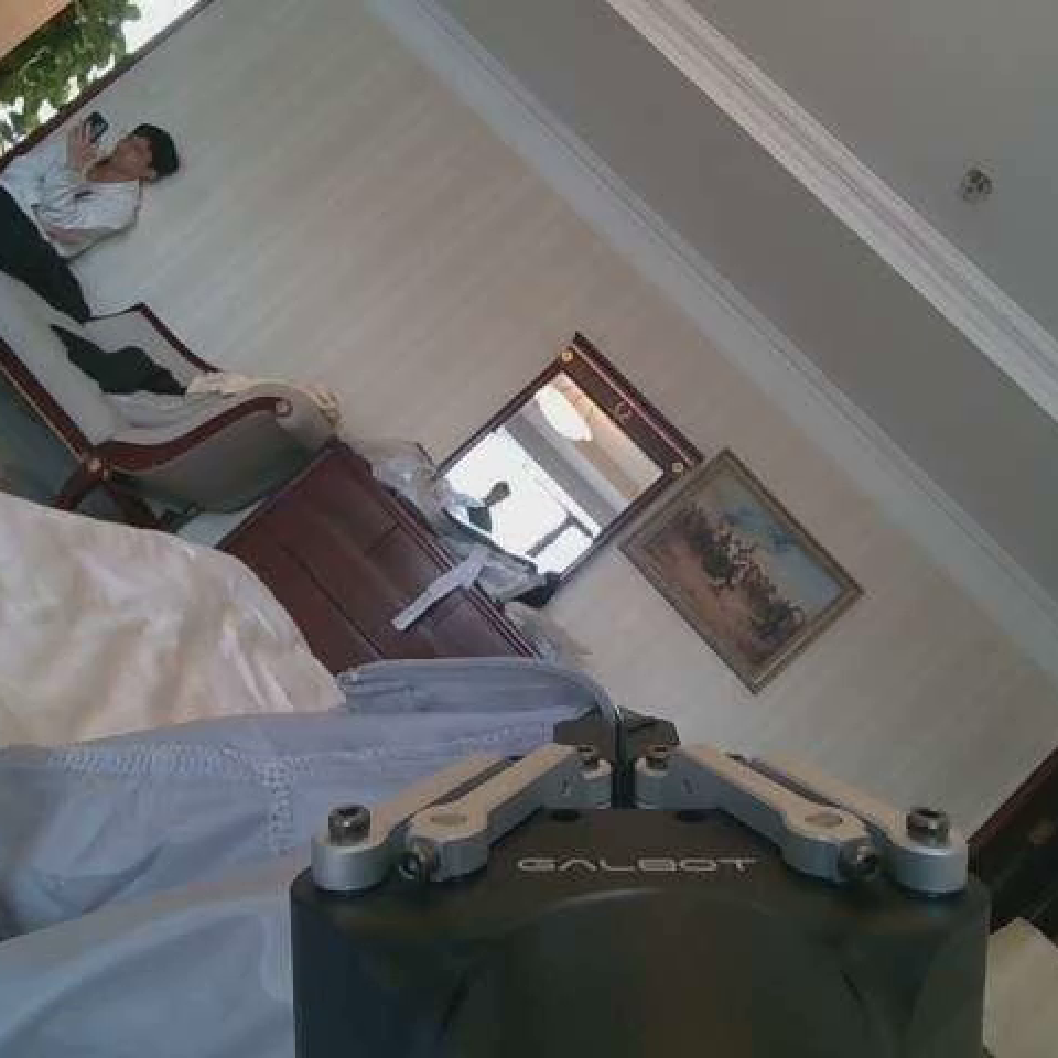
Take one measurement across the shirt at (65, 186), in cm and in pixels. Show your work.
True size ≈ 46.8 cm
Edge pixels: (31, 152), (112, 233)
Size in the image = √((112 - 31)² + (233 - 152)²) = 115 px
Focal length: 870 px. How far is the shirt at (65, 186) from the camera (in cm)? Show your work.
Distance from the camera = focal length · true size / size in the image = 870 · 46.8 / 115 = 354.1 cm
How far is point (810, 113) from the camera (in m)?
2.637
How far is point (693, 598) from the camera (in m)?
3.509
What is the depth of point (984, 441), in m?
3.006
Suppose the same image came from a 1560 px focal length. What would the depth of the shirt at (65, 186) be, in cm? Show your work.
Distance from the camera = focal length · true size / size in the image = 1560 · 46.8 / 115 = 634.9 cm
